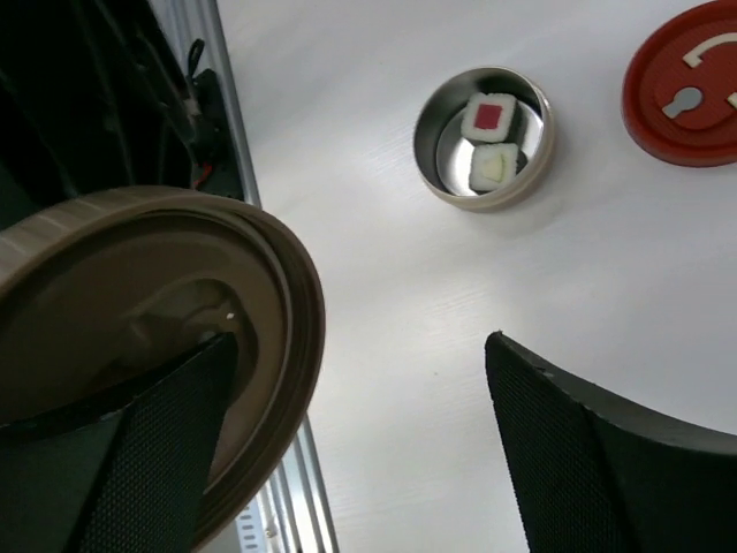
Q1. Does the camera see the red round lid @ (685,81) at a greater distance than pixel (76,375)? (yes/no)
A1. yes

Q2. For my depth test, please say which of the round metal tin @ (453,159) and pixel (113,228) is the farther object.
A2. the round metal tin @ (453,159)

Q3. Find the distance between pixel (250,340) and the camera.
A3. 146 millimeters

